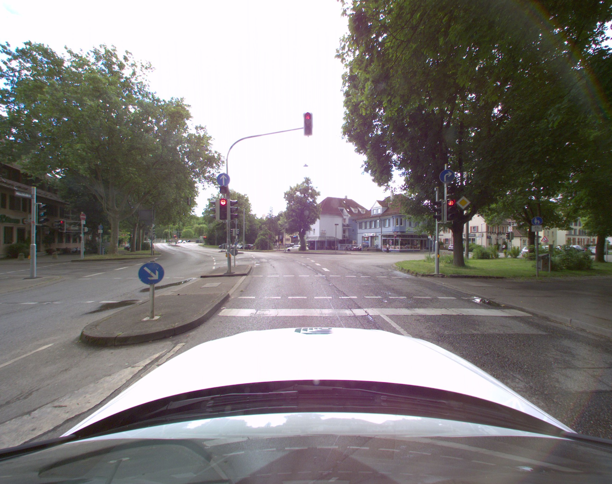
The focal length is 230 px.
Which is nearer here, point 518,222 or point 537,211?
point 537,211

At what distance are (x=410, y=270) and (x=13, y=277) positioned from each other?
19.2 metres

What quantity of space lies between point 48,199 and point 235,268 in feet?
98.0

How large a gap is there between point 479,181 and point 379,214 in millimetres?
36721

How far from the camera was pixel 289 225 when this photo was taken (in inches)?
1486

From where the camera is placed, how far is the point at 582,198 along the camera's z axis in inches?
613

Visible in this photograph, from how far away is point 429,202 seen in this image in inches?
634

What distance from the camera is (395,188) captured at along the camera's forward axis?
16.7m

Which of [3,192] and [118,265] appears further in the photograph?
[3,192]

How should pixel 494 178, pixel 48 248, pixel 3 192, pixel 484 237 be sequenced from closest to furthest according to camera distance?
1. pixel 494 178
2. pixel 3 192
3. pixel 48 248
4. pixel 484 237

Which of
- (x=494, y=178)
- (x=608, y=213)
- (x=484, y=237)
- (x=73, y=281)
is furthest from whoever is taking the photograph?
(x=484, y=237)

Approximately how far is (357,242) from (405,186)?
1524 inches

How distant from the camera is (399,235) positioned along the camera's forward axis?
4325cm

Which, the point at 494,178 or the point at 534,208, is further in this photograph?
the point at 534,208

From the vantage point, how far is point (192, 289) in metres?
7.59

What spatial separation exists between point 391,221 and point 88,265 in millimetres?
43157

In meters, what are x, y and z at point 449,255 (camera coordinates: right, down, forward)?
(11.34, 1.19, 18.64)

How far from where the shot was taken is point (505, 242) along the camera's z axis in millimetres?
51414

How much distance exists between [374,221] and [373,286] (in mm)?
43468

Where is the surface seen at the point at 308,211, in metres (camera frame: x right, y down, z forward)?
(-0.26, -4.35, 34.55)

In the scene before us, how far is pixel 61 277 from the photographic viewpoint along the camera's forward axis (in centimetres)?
1080

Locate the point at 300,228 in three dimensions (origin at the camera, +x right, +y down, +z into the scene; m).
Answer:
(-1.69, -2.06, 38.90)

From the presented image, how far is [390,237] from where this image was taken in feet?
147
